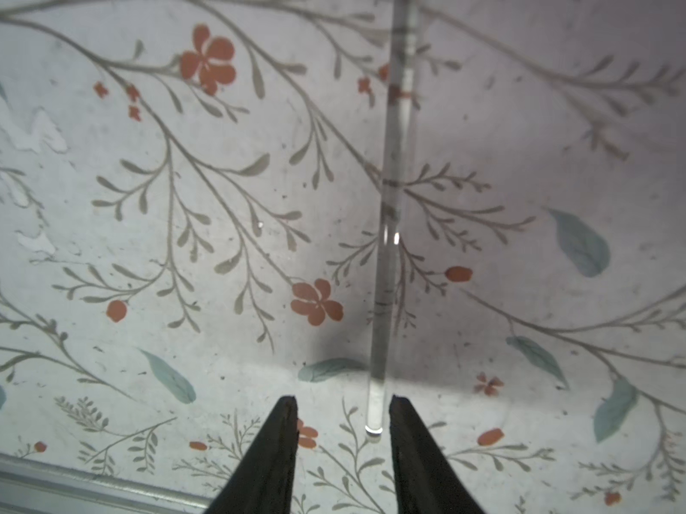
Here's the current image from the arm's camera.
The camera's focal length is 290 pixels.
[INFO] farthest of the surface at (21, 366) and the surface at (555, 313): the surface at (21, 366)
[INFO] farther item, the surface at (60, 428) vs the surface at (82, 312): the surface at (60, 428)
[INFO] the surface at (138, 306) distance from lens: 11 cm
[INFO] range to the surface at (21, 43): 8 cm
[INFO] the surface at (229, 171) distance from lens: 9 cm
